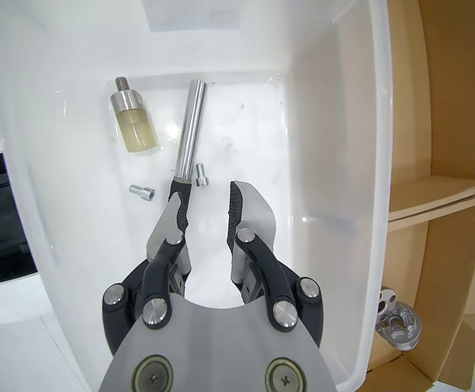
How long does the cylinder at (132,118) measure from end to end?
My estimate is 6.5 cm.
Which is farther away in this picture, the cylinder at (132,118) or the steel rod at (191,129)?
The steel rod, it's more distant.
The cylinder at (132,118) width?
Somewhere near 2.4 cm.
